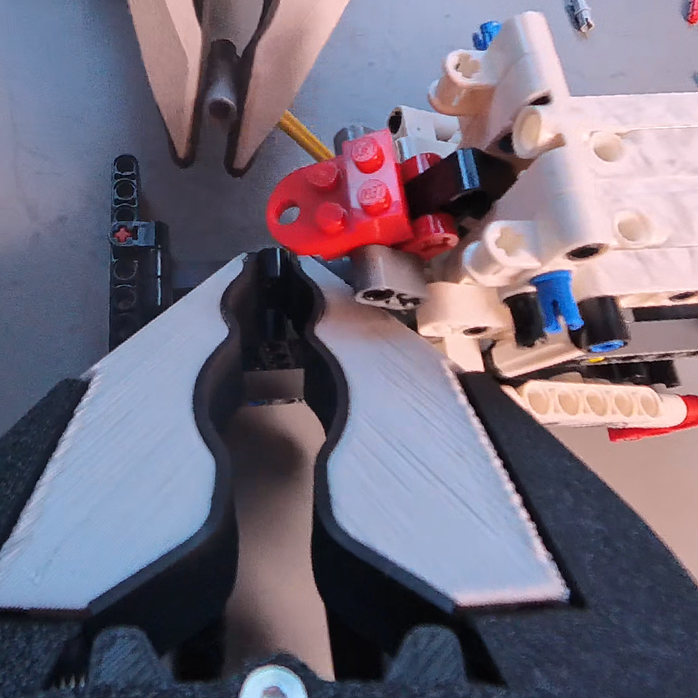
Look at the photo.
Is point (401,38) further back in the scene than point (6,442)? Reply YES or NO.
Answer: YES
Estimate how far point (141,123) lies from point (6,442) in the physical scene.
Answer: About 13.0 cm apart.
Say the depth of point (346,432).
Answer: It's roughly 8.7 cm from the lens.
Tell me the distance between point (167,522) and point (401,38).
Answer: Just about 20.6 cm.
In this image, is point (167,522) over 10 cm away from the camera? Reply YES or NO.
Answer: NO
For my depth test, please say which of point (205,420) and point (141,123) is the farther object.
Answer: Point (141,123) is deeper.
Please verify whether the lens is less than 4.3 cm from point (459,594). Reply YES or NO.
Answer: NO
